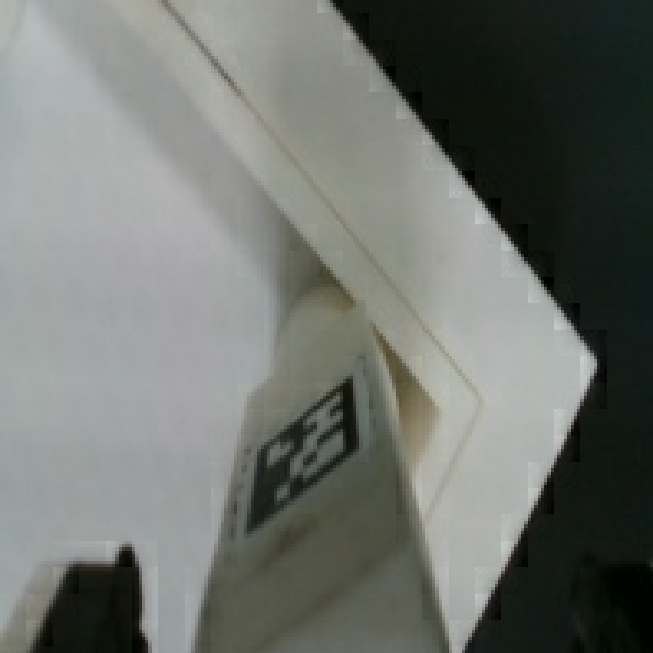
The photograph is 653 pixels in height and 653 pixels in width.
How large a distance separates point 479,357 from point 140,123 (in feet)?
0.304

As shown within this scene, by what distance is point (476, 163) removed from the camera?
14.4 cm

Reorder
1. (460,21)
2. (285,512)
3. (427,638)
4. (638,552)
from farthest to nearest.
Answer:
(638,552)
(460,21)
(285,512)
(427,638)

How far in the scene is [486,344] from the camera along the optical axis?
122 mm

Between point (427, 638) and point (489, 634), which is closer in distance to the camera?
point (427, 638)

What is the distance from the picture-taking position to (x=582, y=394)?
125 millimetres

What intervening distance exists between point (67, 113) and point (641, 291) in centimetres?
16.1

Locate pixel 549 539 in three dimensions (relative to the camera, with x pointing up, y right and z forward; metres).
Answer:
(-0.037, 0.068, 0.161)

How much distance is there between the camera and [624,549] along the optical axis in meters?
0.163

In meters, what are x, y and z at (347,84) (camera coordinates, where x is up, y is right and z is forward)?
(0.029, 0.005, 0.112)

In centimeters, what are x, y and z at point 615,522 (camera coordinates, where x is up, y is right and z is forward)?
(-3.4, 8.8, 16.1)

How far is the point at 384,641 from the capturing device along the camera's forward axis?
0.198 ft

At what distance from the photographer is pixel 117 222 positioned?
0.141 meters

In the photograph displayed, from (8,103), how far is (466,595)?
13.7 centimetres

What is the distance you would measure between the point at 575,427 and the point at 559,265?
1.13 inches

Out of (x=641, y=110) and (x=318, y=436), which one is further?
(x=641, y=110)

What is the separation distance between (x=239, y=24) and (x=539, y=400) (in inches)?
3.30

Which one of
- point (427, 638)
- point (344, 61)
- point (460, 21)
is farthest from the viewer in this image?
point (460, 21)

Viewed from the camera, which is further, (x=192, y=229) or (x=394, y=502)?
(x=192, y=229)

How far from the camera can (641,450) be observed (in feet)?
0.518

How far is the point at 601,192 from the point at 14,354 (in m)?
0.165

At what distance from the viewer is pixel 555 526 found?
161mm

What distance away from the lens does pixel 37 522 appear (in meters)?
0.152
